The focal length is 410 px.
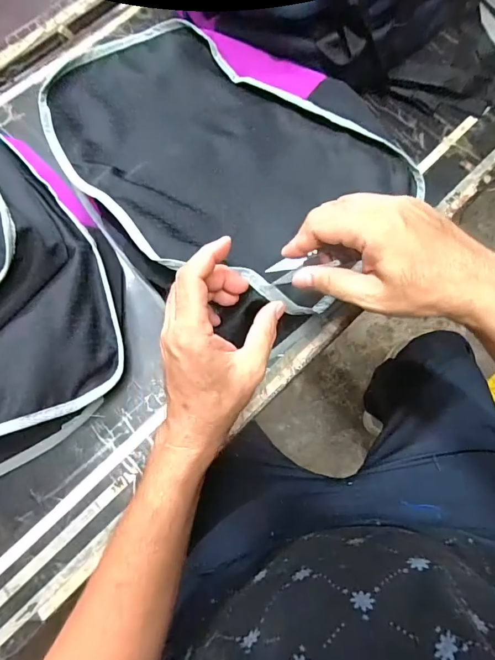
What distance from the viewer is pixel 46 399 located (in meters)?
0.418

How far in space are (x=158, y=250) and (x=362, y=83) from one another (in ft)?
1.265

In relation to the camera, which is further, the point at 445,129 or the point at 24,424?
the point at 445,129

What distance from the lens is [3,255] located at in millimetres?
402

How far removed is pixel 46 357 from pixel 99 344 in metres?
0.056

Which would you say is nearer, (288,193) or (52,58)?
(288,193)

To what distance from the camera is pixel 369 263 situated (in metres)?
0.297

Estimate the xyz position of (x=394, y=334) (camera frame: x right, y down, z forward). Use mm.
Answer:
(440, 14, 1243)

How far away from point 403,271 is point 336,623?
0.792 feet

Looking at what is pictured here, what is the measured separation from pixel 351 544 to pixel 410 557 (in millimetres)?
53

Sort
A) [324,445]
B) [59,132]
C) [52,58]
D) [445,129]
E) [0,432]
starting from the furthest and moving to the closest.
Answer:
[324,445], [52,58], [445,129], [59,132], [0,432]

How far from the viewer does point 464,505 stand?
1.617 ft

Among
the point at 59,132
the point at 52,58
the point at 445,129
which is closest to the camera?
the point at 59,132

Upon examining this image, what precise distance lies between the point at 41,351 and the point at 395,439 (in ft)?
1.488

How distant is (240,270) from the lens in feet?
1.182

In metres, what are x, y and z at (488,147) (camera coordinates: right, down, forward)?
(0.323, -0.245, 0.556)

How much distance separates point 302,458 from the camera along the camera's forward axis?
1.150 metres

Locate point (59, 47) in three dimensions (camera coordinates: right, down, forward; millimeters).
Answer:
(-286, -429, 630)

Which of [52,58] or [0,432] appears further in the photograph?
[52,58]

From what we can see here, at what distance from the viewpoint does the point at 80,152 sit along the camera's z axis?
461 millimetres

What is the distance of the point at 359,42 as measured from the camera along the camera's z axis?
0.504m

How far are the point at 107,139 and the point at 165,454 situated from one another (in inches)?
14.40

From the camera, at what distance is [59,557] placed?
1.397 ft
